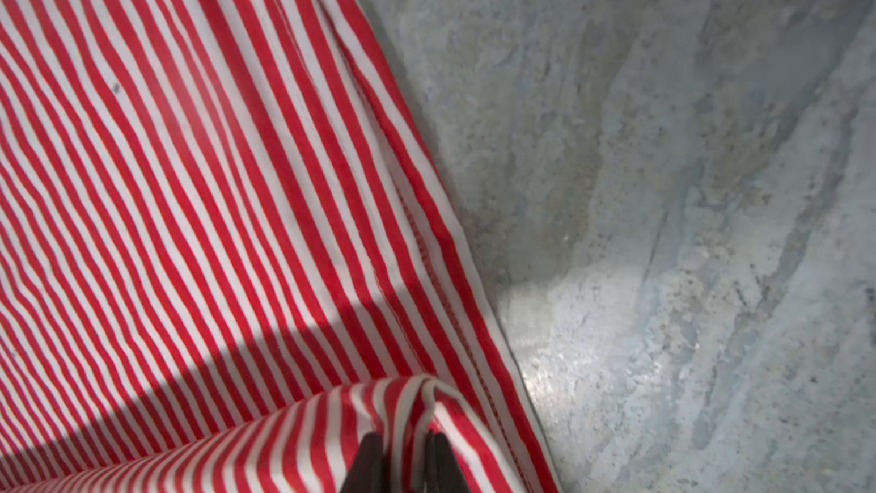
Is the striped cloth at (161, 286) positioned less than 16cm from the arm's fingertips?
a: Yes
b: No
a
